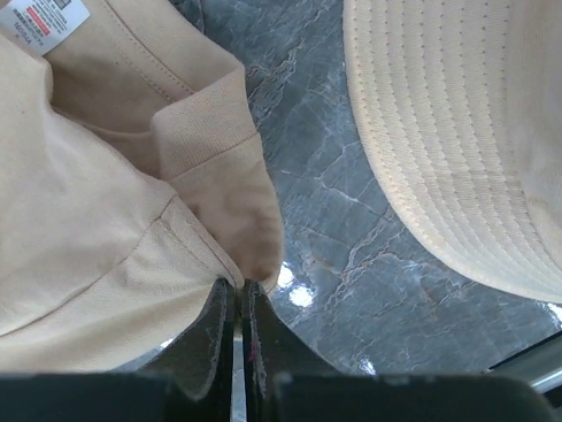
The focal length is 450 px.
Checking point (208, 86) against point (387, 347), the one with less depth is point (208, 86).
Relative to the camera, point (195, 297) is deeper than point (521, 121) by 1 in.
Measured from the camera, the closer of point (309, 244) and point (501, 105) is point (501, 105).
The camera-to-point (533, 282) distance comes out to 8 in.
